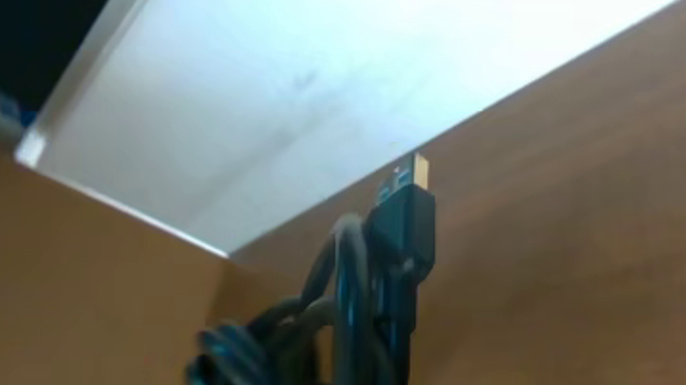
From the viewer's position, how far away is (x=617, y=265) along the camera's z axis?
1.571ft

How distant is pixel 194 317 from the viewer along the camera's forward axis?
3.627 ft

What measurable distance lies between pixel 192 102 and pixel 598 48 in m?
0.498

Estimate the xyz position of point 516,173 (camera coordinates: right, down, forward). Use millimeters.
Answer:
(179, -20, 629)

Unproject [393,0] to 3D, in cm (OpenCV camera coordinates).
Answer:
(5.2, -19.2, 62.5)

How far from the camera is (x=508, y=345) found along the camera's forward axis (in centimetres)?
53.3

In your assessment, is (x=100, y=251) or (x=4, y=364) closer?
(x=4, y=364)

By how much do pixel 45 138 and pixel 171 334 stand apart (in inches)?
14.66

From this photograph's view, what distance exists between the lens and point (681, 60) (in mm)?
521

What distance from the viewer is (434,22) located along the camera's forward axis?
0.636 metres

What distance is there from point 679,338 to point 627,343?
3.9 centimetres

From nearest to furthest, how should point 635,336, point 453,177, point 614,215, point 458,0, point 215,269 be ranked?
point 635,336 → point 614,215 → point 458,0 → point 453,177 → point 215,269

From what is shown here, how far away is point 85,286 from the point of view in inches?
39.71

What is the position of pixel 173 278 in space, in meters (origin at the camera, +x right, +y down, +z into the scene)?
(-0.295, 0.152, 1.111)

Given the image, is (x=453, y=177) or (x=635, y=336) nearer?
(x=635, y=336)

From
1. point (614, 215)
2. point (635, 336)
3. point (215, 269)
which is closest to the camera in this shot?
point (635, 336)

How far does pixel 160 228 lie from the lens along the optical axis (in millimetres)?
1129

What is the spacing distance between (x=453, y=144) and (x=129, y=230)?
0.617 meters

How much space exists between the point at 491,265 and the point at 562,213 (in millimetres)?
87

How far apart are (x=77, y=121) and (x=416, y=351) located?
59.5cm

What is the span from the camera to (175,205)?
1.067 m

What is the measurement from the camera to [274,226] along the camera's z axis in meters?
1.061

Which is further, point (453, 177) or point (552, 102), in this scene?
point (453, 177)
